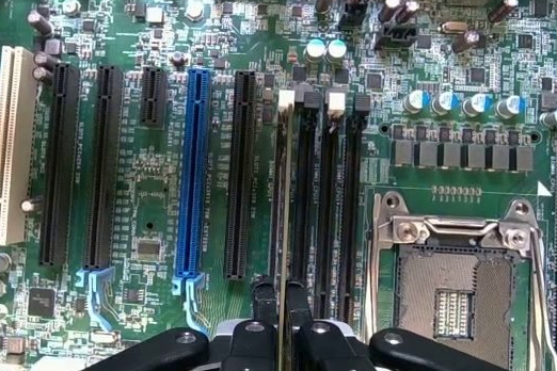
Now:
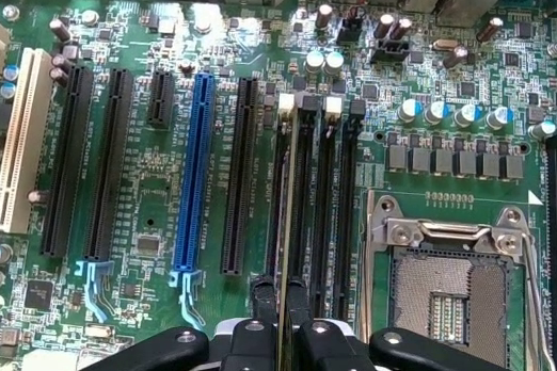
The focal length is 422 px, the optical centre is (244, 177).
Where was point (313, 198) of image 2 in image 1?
[316, 196]
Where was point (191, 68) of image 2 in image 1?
[183, 61]
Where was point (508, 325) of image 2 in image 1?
[513, 318]
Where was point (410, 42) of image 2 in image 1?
[417, 25]
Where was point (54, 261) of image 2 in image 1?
[55, 269]
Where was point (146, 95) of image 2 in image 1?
[137, 92]
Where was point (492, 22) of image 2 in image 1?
[506, 2]
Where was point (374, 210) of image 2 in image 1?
[379, 207]
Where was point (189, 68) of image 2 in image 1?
[181, 61]
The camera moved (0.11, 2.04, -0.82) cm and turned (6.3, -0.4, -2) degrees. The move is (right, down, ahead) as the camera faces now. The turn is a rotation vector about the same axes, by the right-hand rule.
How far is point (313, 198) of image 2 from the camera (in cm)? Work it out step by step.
Same point in image 1: (316, 196)
Lens distortion: small
With the camera's turn undone = (316, 196) rotated by (-6.3, 0.4, 2) degrees = (318, 246)
Shift in y = 246 - 198 = 48 px
Pixels from centre = 246 - 177 = 69 px
Depth = (focal length * move down - pixels from centre * move ahead) / shift = (422 * 2.04 - 69 * (-0.82)) / 48 = (860.88 - (-56.58)) / 48 = 917.46 / 48 = 19.1 cm
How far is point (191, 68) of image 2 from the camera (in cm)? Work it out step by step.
Same point in image 1: (183, 61)
Lens distortion: small
With the camera's turn undone = (183, 61) rotated by (-6.3, 0.4, 2) degrees = (191, 108)
Shift in y = 108 - 68 = 40 px
Pixels from centre = 108 - 177 = -69 px
Depth = (focal length * move down - pixels from centre * move ahead) / shift = (422 * 2.04 - (-69) * (-0.82)) / 40 = (860.88 - 56.58) / 40 = 804.3 / 40 = 20.1 cm
